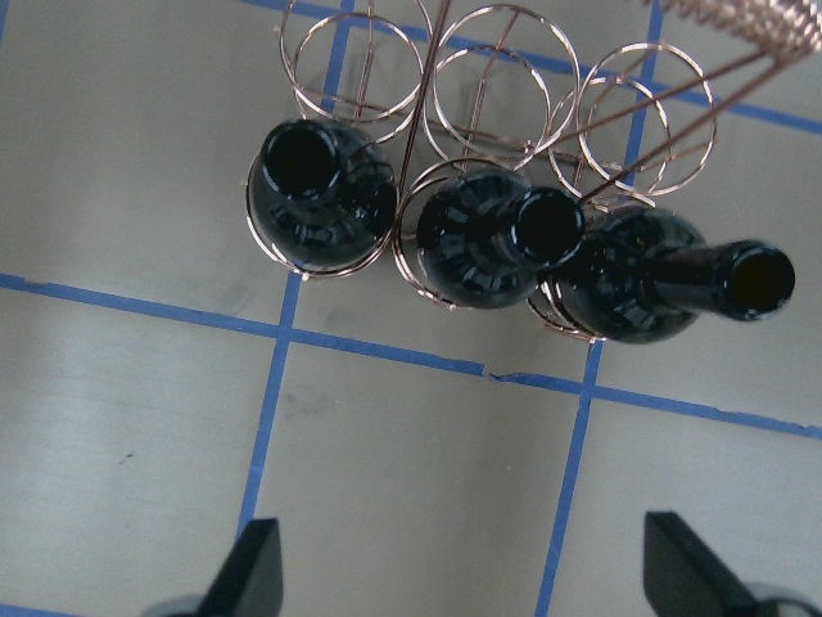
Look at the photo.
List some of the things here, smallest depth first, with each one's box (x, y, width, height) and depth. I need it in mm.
dark glass bottle: [247, 120, 150, 149]; 194 mm
dark glass bottle: [417, 170, 167, 138]; 254 mm
dark glass bottle: [548, 204, 247, 139]; 281 mm
copper wire bottle rack: [276, 0, 546, 308]; 459 mm

